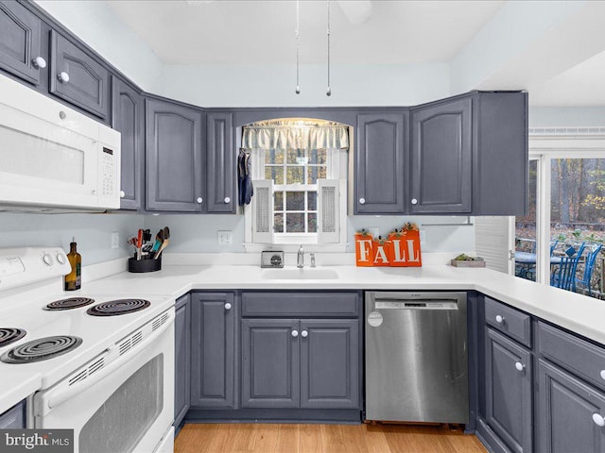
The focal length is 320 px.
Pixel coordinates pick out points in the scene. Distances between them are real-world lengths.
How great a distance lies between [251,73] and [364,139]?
1118mm

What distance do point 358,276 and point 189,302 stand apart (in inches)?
43.0

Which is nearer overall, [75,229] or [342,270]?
[75,229]

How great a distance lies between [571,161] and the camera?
11.1 feet

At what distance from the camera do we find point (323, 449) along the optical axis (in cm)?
179

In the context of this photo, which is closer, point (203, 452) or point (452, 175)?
point (203, 452)

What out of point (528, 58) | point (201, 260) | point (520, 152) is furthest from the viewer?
point (201, 260)

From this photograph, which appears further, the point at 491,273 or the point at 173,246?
the point at 173,246

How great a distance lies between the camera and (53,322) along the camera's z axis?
1.23 metres

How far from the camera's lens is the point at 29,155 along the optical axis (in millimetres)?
1057

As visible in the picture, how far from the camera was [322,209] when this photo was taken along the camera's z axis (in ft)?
8.73

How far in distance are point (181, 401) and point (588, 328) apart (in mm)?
1963

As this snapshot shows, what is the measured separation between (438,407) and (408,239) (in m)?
1.16

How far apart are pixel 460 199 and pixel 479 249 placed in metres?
1.57

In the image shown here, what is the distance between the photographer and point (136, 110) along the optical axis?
1.93m

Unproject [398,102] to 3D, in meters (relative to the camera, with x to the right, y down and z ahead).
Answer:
(0.79, -1.03, 2.66)

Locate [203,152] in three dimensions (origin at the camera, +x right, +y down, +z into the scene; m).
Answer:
(-0.72, -0.54, 2.35)

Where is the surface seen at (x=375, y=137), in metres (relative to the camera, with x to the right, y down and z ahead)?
(0.54, -0.66, 2.36)

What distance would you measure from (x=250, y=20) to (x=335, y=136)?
987mm

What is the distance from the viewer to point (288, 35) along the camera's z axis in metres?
2.25

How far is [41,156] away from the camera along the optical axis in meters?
1.10

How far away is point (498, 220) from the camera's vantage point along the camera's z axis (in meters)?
3.40

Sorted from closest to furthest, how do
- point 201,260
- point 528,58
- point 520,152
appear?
point 528,58 < point 520,152 < point 201,260
